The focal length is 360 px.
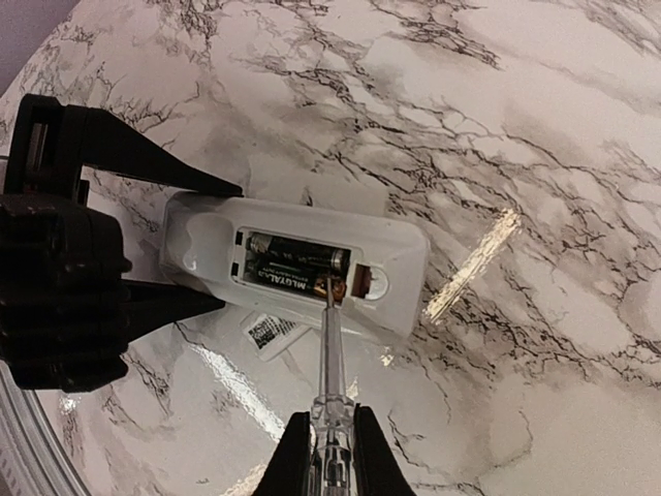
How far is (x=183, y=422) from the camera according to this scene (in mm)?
167

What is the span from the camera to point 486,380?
138 mm

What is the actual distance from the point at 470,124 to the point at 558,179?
0.05 meters

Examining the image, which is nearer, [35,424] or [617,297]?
[617,297]

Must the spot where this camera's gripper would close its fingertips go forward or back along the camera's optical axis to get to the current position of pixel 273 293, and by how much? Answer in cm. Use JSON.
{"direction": "forward", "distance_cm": 4.8}

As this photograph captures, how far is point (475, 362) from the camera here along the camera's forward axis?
0.14m

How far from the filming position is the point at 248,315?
0.17 metres

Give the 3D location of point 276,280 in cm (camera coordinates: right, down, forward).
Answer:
(-1.9, 1.4, 14.5)

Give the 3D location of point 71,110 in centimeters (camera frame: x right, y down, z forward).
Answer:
(-8.9, -4.8, 9.9)

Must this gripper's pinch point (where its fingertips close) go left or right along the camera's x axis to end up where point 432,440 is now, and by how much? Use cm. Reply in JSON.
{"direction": "right", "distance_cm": 4.6}

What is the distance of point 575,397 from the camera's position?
12.4cm

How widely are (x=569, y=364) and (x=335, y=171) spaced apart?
0.15 meters

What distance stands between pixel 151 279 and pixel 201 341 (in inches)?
2.01

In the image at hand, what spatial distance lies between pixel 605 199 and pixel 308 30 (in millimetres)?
208

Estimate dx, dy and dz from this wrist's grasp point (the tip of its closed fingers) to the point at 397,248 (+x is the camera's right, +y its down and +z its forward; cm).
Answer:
(2.5, -5.0, 3.3)

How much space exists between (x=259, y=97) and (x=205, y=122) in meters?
0.04

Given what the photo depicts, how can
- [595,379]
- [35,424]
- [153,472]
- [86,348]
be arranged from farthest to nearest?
[35,424]
[153,472]
[595,379]
[86,348]

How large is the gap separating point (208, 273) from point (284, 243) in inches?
1.59

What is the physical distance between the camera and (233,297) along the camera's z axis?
154mm

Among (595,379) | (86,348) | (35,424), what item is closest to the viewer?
(86,348)

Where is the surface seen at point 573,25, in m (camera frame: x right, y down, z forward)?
(0.169, -0.148, 0.165)

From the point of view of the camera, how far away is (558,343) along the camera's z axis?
5.24 inches

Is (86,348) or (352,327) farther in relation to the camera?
(352,327)

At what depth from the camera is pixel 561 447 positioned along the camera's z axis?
0.394 ft

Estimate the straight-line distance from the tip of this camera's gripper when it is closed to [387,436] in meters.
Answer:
0.07

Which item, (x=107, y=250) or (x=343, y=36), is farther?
(x=343, y=36)

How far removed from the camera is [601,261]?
13.5 centimetres
